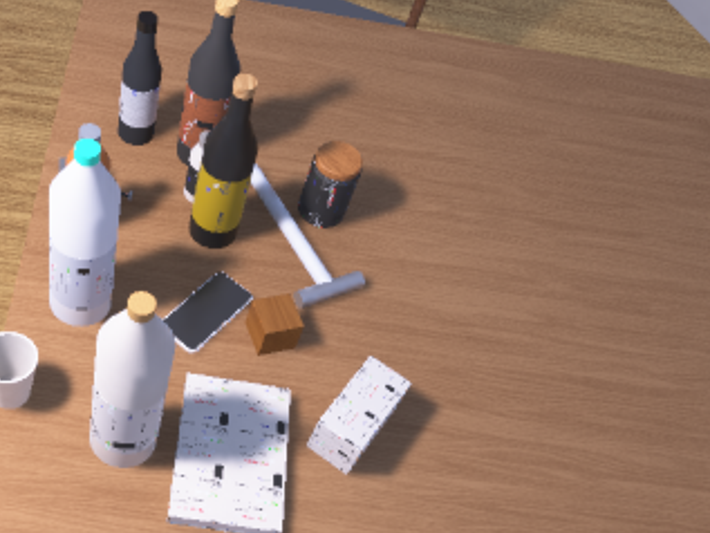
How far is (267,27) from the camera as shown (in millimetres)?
1784

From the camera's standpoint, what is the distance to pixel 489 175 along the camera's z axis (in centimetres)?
168.9

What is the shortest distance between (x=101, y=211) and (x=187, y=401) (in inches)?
11.27

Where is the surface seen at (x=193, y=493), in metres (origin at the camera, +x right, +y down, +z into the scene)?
(-0.202, 0.287, 1.156)

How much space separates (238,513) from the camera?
115.7 centimetres

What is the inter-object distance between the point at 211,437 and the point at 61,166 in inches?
19.35

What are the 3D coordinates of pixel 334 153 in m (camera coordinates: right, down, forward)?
(-0.033, -0.170, 1.445)

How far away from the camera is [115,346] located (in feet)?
3.25

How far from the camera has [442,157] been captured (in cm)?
168.7

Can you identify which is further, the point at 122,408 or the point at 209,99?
the point at 209,99

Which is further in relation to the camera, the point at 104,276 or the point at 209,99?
the point at 209,99

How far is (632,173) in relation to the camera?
70.34 inches

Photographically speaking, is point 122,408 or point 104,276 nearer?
point 122,408

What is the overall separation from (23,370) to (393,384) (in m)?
0.50

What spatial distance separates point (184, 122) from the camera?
146.8 cm

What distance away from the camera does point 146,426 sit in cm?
110.6

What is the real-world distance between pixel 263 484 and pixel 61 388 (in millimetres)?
302
